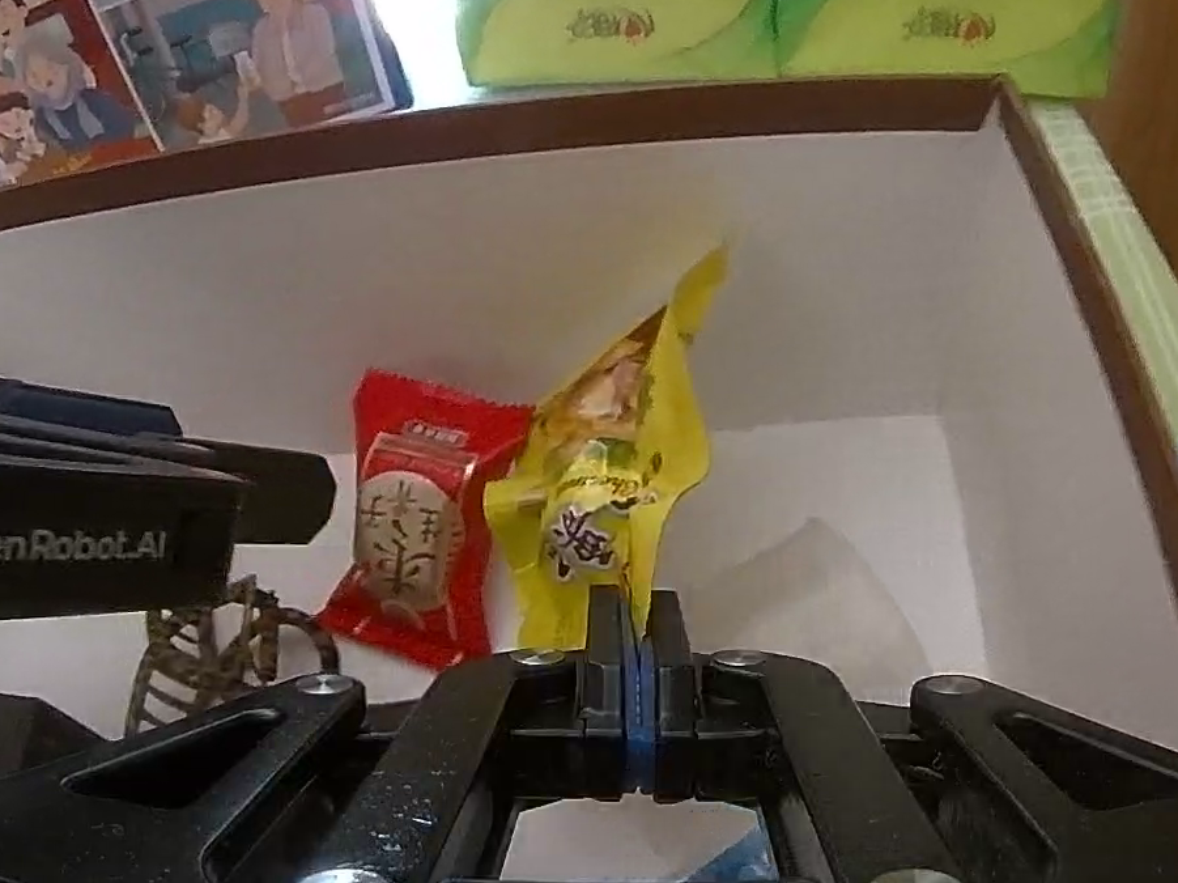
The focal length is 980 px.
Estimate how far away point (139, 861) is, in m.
0.056
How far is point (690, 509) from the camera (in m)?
0.262
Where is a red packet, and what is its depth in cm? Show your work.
Location: (430, 450)
Endpoints: (400, 655), (445, 389)
Apparent size = sqrt((445 - 400)^2 + (655 - 389)^2) = 270 px
Real size ≈ 7.1 cm
Depth = focal length * real size / apparent size = 980 * 7.1 / 270 = 25.8 cm
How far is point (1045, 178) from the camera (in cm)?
16.9
